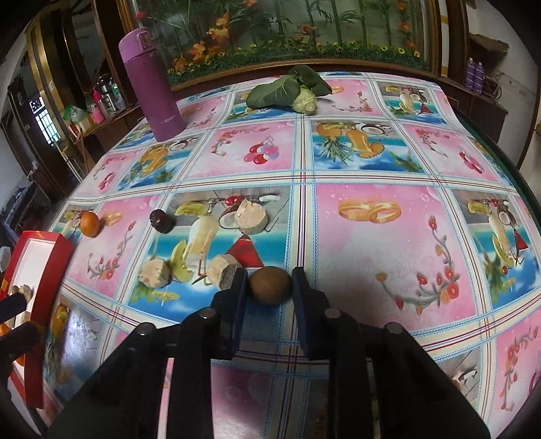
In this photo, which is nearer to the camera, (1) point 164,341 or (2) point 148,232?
(1) point 164,341

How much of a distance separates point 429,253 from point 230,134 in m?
0.279

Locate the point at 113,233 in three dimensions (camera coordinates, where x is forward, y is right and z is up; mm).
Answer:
(191, -177, -12)

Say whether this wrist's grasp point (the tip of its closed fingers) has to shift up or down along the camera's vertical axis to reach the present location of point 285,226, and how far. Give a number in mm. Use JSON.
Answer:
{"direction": "up", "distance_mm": 34}

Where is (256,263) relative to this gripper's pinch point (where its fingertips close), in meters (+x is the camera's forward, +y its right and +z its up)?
(0.011, -0.009, 0.009)

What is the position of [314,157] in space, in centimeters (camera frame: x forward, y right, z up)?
(20.7, 4.8, 6.9)

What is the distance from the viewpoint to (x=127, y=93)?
1013mm

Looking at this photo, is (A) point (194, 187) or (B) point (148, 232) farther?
(A) point (194, 187)

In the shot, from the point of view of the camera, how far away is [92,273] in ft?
0.523

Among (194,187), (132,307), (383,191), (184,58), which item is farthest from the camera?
(184,58)

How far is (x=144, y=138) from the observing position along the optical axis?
14.47 inches

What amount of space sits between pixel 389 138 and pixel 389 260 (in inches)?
6.99

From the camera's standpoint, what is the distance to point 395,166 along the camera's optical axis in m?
0.180

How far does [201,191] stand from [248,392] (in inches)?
7.04

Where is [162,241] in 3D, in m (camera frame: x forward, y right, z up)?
(0.169, -0.094, -0.016)

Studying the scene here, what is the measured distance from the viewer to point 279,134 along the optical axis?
0.251 m

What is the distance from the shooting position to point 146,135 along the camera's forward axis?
378 millimetres

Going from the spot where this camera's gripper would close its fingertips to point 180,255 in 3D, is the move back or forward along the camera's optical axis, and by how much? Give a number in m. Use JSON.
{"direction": "forward", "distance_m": 0.026}

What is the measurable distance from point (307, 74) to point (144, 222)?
0.301m

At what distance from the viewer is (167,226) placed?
0.564ft

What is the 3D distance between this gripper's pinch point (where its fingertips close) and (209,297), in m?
0.042

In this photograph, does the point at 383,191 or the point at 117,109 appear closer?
the point at 383,191

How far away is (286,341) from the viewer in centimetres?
10.4

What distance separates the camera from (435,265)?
0.110m

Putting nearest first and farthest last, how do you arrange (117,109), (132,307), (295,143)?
(132,307), (295,143), (117,109)

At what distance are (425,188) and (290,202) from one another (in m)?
0.132

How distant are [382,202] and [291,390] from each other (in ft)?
0.499
